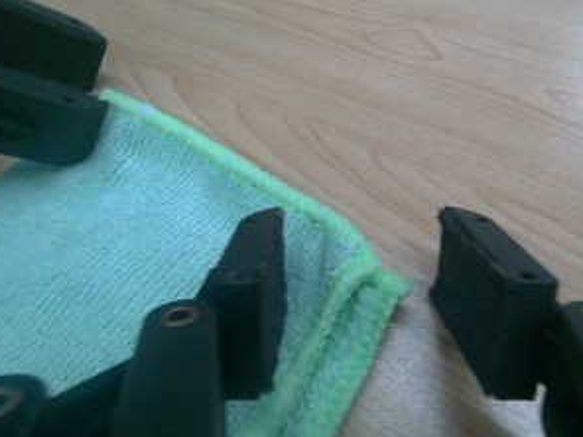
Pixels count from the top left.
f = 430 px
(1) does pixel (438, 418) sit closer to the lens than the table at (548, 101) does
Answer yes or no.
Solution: yes
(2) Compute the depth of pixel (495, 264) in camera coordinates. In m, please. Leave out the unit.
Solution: 0.070
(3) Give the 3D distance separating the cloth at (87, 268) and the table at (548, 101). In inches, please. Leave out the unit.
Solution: 5.6
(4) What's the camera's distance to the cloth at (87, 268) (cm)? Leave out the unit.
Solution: 10.4
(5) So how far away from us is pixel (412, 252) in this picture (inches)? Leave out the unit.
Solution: 4.4
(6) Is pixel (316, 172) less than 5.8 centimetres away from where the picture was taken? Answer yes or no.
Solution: no
